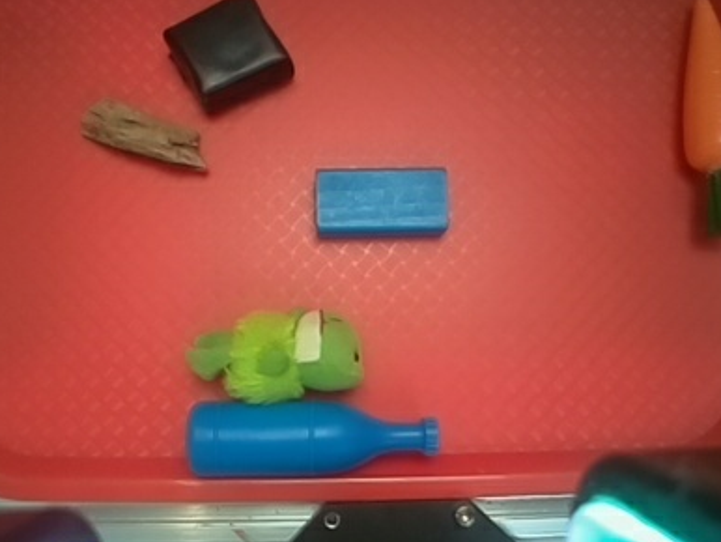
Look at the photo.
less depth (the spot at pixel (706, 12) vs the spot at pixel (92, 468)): the spot at pixel (92, 468)
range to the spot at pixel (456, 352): 292mm
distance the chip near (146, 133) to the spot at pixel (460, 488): 222mm
